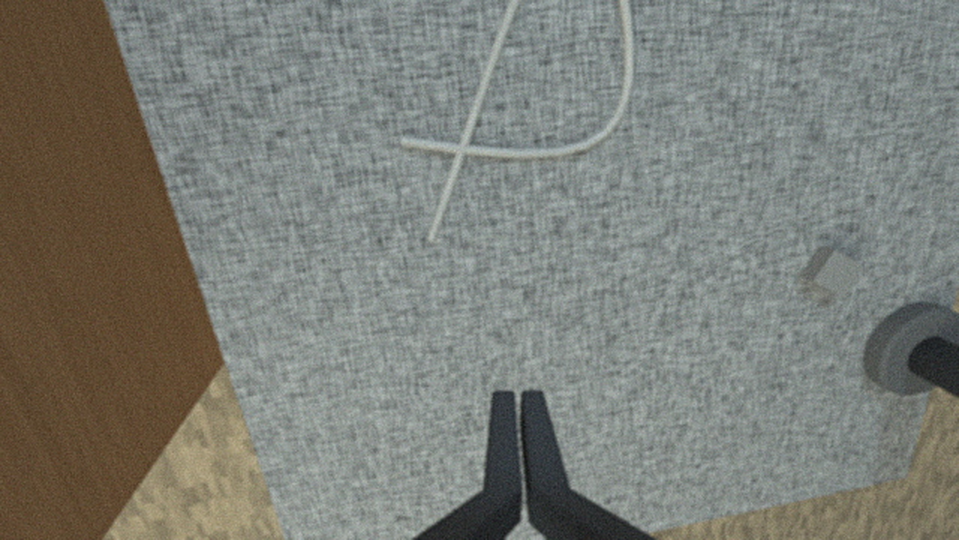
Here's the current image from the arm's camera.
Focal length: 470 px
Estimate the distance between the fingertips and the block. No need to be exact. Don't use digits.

Forty-one centimetres

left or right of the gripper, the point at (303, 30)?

Left

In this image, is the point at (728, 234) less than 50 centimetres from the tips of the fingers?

Yes

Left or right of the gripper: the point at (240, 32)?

Left

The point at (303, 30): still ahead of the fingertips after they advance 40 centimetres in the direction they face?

No

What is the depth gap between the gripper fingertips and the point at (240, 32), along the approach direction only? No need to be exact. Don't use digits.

Twenty-six centimetres

